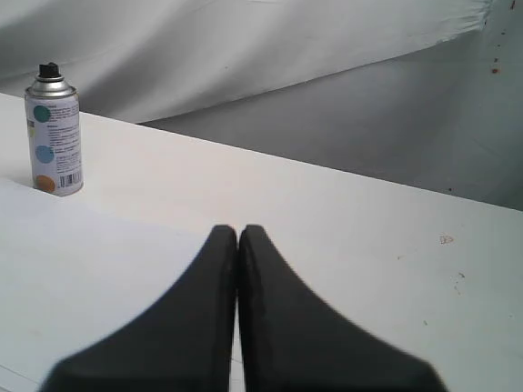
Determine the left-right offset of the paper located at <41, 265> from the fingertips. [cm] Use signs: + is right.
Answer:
-18.2
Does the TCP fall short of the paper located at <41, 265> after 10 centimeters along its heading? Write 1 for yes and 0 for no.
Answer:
1
